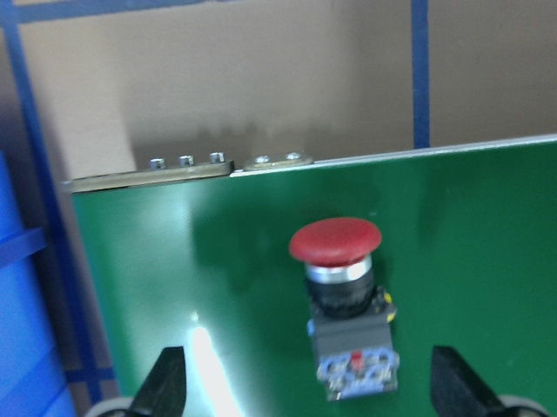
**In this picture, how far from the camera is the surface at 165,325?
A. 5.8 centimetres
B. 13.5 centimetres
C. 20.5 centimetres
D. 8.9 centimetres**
C

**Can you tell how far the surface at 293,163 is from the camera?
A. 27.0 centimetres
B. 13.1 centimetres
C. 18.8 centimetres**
C

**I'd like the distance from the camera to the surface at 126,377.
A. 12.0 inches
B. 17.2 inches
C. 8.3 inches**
C

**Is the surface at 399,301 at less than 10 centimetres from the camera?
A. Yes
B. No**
B

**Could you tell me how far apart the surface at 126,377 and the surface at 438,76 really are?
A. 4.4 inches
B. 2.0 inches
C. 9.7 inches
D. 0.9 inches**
C

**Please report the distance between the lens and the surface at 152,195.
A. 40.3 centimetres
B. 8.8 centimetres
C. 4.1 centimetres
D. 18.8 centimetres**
D

